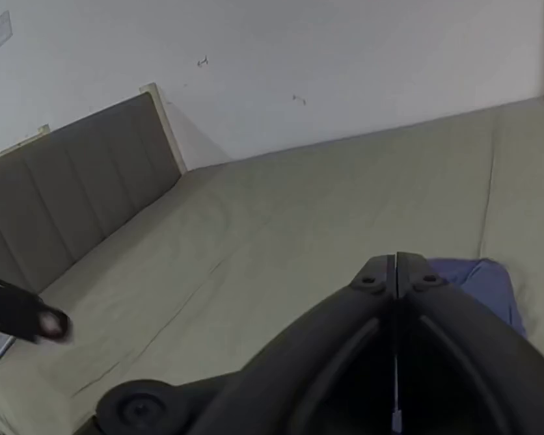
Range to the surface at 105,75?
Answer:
59.7 inches
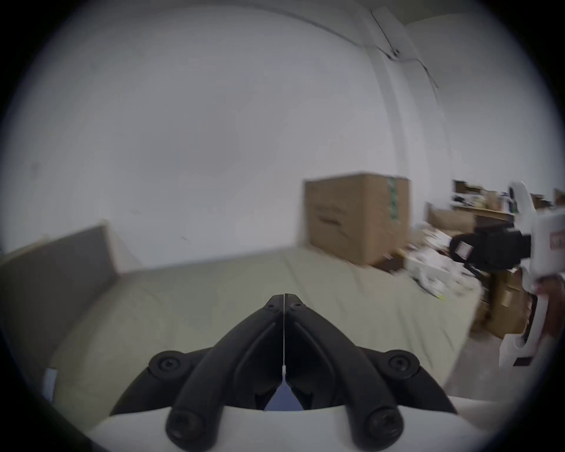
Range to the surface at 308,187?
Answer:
49.4 inches
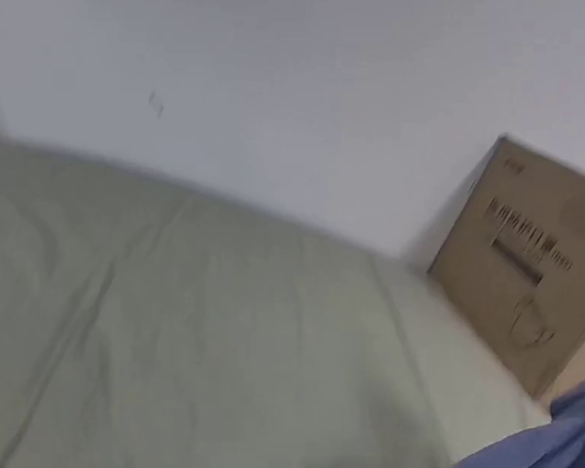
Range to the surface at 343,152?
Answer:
44.8 inches
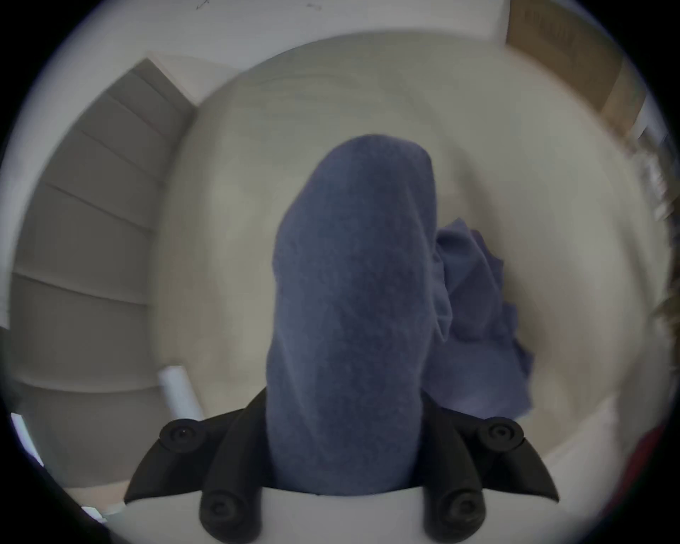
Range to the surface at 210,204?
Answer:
11.0 inches
